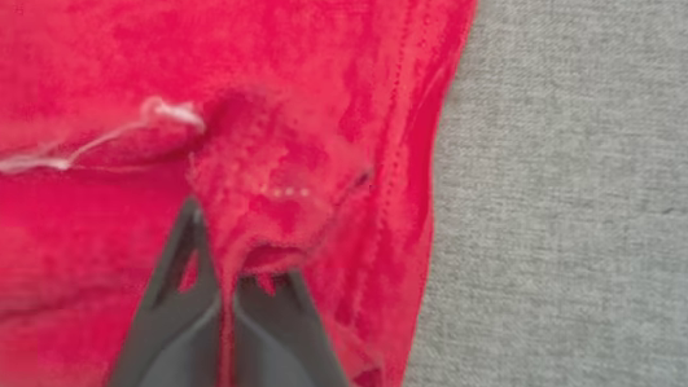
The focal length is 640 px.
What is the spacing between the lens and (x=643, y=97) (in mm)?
165

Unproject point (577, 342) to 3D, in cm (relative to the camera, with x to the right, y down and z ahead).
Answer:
(4.8, 3.1, 15.0)

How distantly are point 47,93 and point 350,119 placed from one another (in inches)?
3.35

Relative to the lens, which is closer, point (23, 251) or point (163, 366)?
point (163, 366)

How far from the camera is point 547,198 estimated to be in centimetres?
15.9

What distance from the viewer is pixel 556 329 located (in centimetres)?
15.0

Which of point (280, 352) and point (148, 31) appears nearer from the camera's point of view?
point (280, 352)

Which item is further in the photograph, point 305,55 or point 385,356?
point 305,55

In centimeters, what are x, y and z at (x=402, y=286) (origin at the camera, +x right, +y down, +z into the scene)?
(1.2, 2.0, 14.7)

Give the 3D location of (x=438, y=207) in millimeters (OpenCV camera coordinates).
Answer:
(21, 3, 159)

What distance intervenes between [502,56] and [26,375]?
0.145 metres

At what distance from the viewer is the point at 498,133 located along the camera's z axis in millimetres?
164

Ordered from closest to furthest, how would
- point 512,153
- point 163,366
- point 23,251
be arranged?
point 163,366 → point 23,251 → point 512,153

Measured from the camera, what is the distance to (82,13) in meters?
0.171

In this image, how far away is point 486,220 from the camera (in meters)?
0.158

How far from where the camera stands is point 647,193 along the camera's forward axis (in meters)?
0.158

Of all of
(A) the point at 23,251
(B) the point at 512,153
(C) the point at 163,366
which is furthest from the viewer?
(B) the point at 512,153

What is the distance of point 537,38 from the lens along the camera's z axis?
0.562ft

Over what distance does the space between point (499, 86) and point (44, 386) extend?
136mm

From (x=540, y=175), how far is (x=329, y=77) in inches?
2.15

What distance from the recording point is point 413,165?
0.155 meters

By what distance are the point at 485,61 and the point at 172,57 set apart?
8.1 cm

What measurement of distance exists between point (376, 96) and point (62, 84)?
3.40 inches
